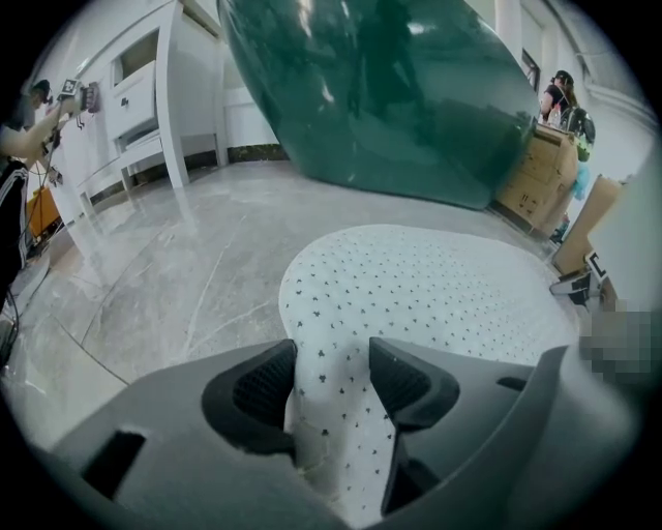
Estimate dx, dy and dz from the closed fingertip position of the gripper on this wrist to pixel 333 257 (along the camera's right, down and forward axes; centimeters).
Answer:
(-0.5, -6.2, 7.0)

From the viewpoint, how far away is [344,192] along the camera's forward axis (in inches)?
15.22

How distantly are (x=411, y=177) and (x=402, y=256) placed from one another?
0.298 meters

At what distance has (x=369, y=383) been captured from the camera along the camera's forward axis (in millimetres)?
89

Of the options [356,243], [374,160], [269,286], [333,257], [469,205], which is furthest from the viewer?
[469,205]

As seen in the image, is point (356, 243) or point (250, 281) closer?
point (250, 281)

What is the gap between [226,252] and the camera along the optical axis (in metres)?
0.181

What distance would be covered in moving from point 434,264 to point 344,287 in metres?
0.138

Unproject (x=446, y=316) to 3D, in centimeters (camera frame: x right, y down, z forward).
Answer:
(11.8, 5.3, 13.5)

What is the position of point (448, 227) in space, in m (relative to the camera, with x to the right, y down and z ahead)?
(0.269, -0.086, 0.306)

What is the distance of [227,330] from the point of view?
0.111 metres

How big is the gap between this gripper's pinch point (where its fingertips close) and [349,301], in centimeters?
3.6

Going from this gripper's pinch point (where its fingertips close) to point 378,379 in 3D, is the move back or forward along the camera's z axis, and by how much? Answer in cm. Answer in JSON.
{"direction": "back", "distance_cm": 2.7}

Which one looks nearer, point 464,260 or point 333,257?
point 333,257

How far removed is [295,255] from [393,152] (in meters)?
0.333

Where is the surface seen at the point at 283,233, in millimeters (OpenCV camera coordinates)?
(-69, -45, 221)

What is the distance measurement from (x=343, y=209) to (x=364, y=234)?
102 mm

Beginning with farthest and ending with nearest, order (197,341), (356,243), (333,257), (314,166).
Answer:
(314,166) > (356,243) > (333,257) > (197,341)

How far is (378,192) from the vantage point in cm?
40.8

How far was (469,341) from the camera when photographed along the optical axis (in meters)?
0.114

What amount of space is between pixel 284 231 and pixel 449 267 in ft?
0.804

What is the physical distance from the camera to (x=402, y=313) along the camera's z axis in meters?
0.135

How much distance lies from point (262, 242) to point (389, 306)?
0.175 metres

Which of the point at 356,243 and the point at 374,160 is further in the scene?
the point at 374,160

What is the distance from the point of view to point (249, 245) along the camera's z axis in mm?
194

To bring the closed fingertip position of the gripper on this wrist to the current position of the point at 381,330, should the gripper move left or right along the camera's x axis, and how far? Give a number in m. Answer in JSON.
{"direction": "right", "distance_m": 0.034}

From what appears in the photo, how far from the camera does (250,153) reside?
0.704 metres
